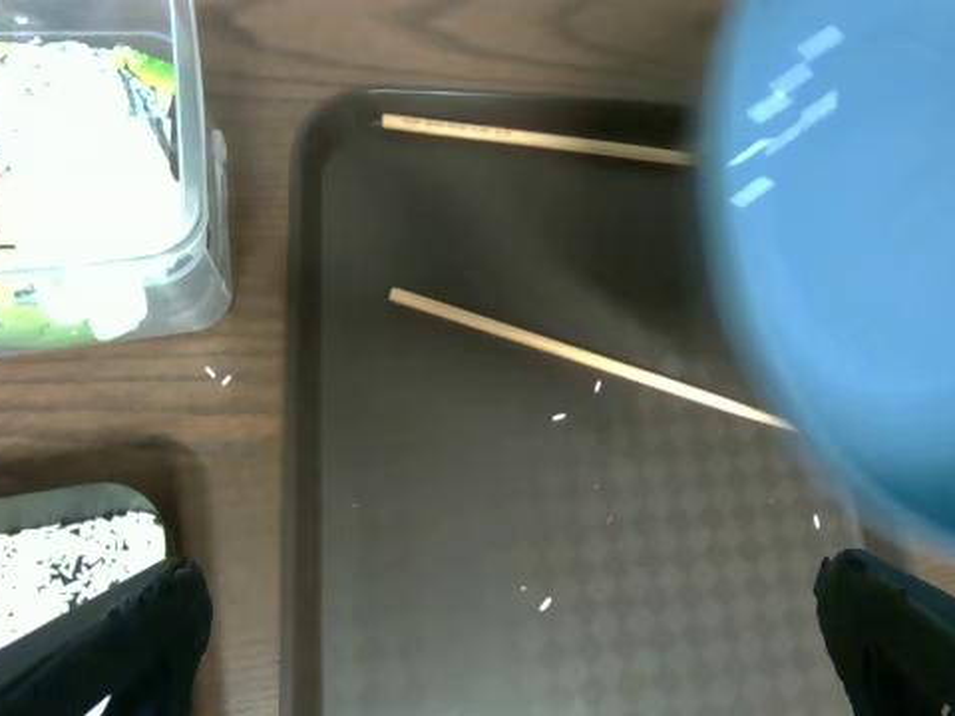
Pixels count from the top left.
Q1. Sideways and up-down adjustment to point the claw at the large blue bowl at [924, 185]?
A1. right: 14 centimeters / up: 3 centimeters

Q2. If the end effector travels 40 centimeters straight along where it's pointed, does it stop short of the large blue bowl?
A2. no

